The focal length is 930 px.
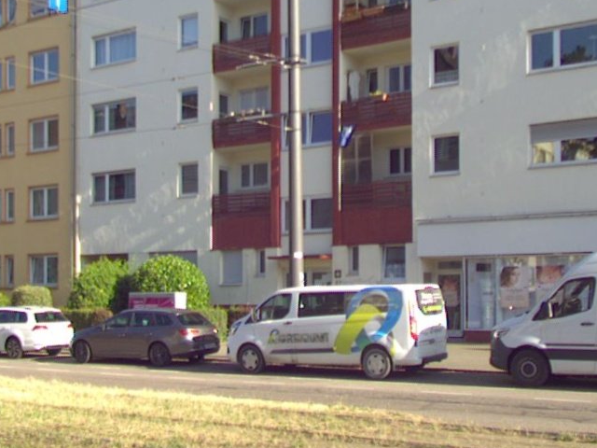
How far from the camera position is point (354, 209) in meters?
31.2

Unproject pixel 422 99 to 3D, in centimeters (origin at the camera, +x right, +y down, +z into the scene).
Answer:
(385, -382, 3013)

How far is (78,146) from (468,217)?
1725 cm

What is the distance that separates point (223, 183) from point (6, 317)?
11.5 metres

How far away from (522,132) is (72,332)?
14367 millimetres

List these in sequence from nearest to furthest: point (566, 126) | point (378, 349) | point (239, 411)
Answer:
point (239, 411)
point (378, 349)
point (566, 126)

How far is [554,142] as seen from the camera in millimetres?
27965

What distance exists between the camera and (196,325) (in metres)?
23.5

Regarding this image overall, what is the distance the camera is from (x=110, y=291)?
32.9 m

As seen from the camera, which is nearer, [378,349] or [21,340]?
[378,349]

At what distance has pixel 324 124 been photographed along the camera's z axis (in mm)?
35945

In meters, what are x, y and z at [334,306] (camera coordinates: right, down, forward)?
(0.76, 1.77, 20.54)

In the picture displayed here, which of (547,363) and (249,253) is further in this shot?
(249,253)

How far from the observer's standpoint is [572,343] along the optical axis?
17849 millimetres

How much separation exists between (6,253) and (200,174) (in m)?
11.3

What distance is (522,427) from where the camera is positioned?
918cm

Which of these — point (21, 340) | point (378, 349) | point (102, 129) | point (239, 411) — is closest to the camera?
point (239, 411)

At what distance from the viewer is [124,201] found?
36.7 metres

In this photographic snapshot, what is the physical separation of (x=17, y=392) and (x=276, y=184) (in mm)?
22038

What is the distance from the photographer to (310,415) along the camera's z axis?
9.59 meters

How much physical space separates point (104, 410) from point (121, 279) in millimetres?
23968

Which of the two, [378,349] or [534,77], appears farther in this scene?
[534,77]

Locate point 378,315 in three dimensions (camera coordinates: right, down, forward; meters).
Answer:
(1.68, 1.90, 20.03)
